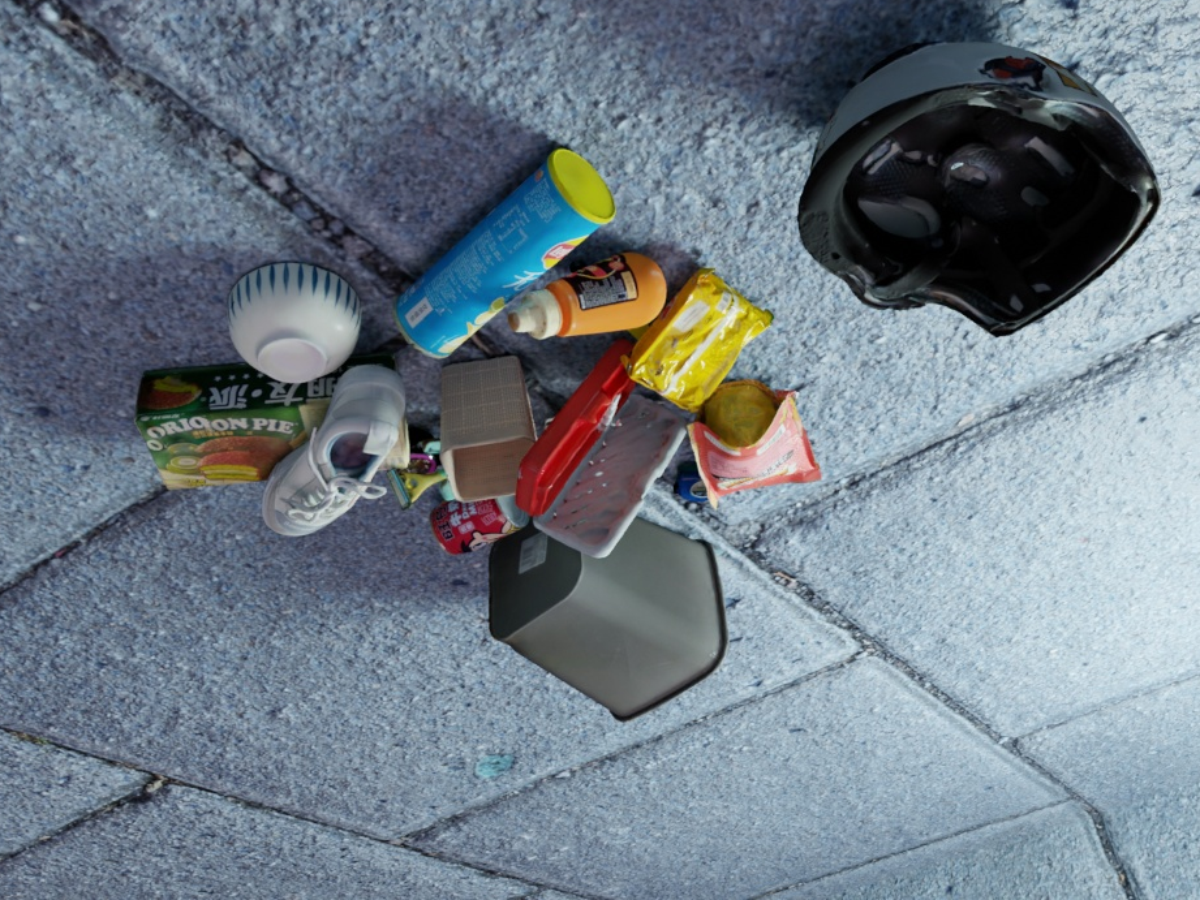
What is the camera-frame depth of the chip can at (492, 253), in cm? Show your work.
Edges: (411, 344), (596, 170)
Real size across the line of sight ≈ 21.4 cm
Size in the image = sqrt((596 - 411)^2 + (344 - 170)^2) = 254 px
Focal length ≈ 1200 px
Depth = focal length * real size / size in the image = 1200 * 21.4 / 254 = 101.1 cm
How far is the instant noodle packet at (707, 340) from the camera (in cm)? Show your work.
Edges: (737, 292), (653, 391)
Real size across the line of sight ≈ 12.2 cm
Size in the image = sqrt((737 - 653)^2 + (391 - 292)^2) = 130 px
Depth = focal length * real size / size in the image = 1200 * 12.2 / 130 = 112.6 cm
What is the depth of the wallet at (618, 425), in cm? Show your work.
Edges: (571, 469), (675, 414)
Real size across the line of sight ≈ 12.3 cm
Size in the image = sqrt((675 - 571)^2 + (469 - 414)^2) = 118 px
Depth = focal length * real size / size in the image = 1200 * 12.3 / 118 = 125.1 cm
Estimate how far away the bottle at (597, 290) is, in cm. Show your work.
Edges: (508, 322), (666, 282)
Real size across the line of sight ≈ 14.1 cm
Size in the image = sqrt((666 - 508)^2 + (322 - 282)^2) = 163 px
Depth = focal length * real size / size in the image = 1200 * 14.1 / 163 = 103.8 cm
